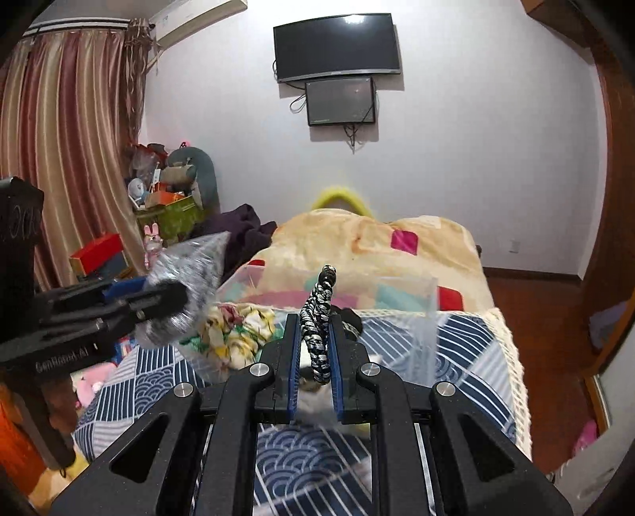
### Distance, the point at (432, 114) to the point at (166, 240)? Answer in feet.
6.0

### In this image, which is closer: the point at (374, 152) or the point at (118, 249)?
point at (118, 249)

### Distance of the point at (487, 270) from camera < 7ft?
Yes

### Which one is closer to the lens, the point at (432, 114) or the point at (269, 206), in this image?
point at (432, 114)

### Report the depth value at the point at (514, 283). Answer in feet.
4.3

### I'd like the distance from the camera to the point at (166, 240). Answer in feet.
4.7

